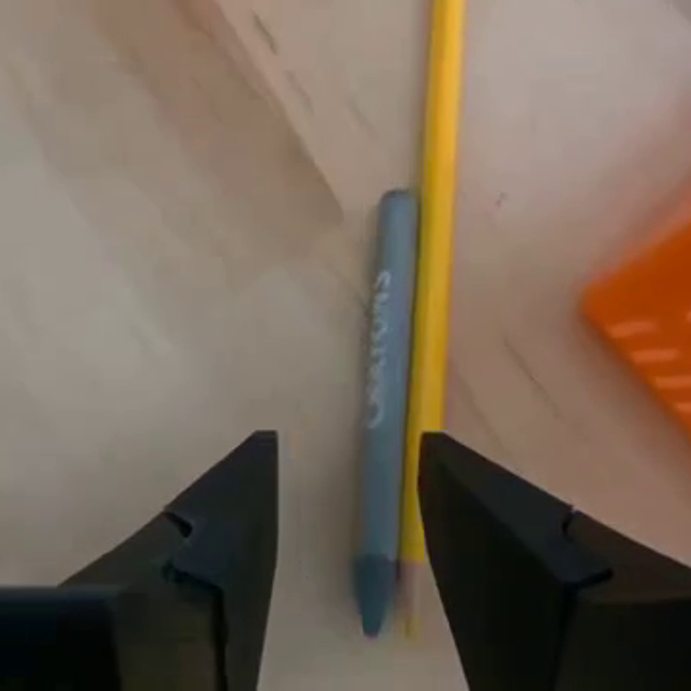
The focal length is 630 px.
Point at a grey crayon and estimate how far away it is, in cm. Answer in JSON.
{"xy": [375, 565], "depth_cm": 11.7}
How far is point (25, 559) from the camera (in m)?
0.11
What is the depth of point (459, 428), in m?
0.13
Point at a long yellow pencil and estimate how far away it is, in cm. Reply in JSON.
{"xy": [430, 319], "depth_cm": 12.9}
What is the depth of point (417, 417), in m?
0.12
